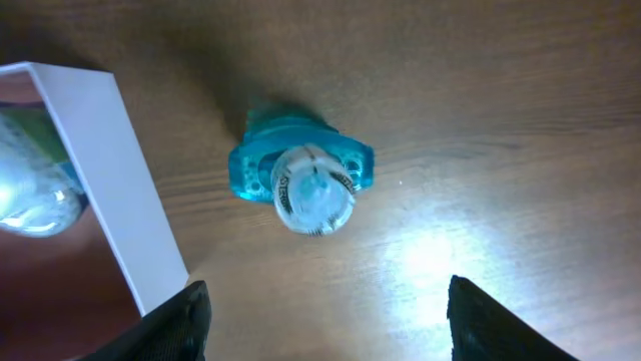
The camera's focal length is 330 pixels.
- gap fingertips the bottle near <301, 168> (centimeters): 4.6
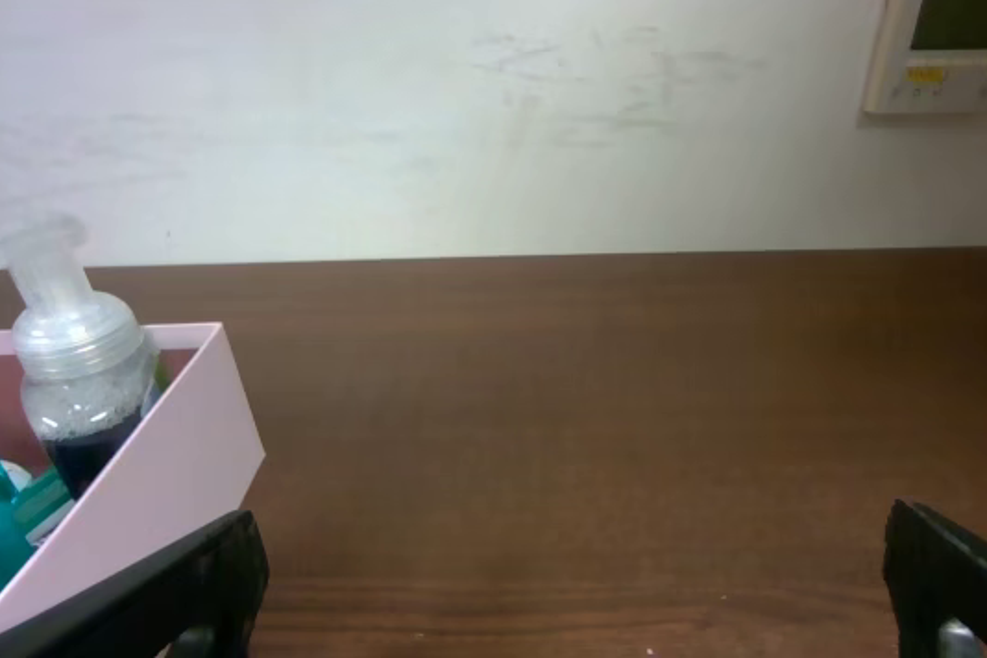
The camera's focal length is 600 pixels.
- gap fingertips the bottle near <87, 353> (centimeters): 25.1
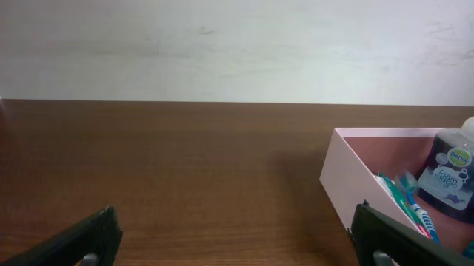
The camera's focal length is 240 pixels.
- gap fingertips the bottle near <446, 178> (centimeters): 33.6
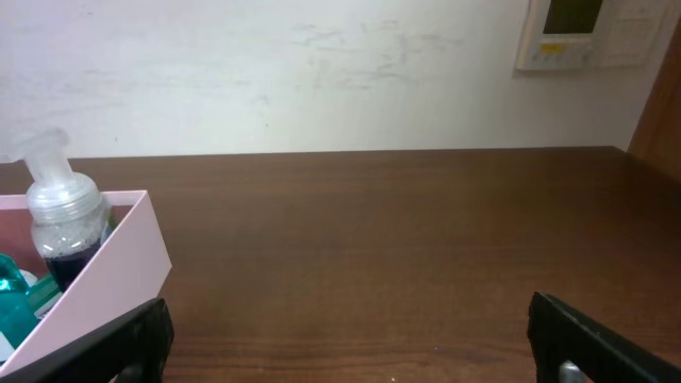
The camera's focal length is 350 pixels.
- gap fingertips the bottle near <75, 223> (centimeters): 25.2
